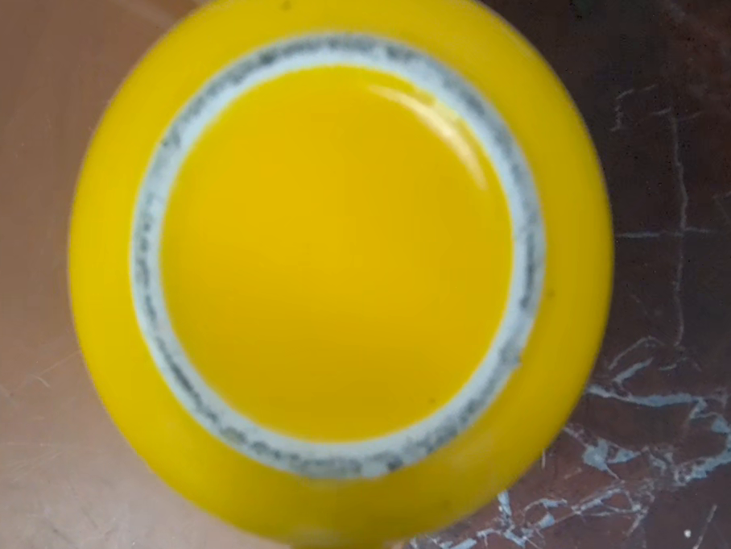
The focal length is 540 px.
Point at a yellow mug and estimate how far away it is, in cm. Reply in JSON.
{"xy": [337, 248], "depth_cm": 6.8}
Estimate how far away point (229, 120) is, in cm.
6.8
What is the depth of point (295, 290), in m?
0.069
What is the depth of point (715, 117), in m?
0.160
